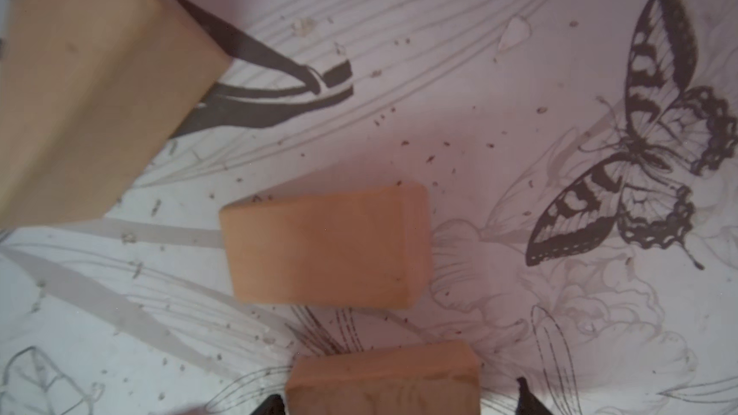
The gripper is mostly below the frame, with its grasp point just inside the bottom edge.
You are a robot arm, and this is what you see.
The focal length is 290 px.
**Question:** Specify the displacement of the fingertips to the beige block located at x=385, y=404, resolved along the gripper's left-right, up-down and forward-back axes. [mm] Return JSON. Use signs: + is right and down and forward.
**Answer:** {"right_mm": -5, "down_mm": -5, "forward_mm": -2}

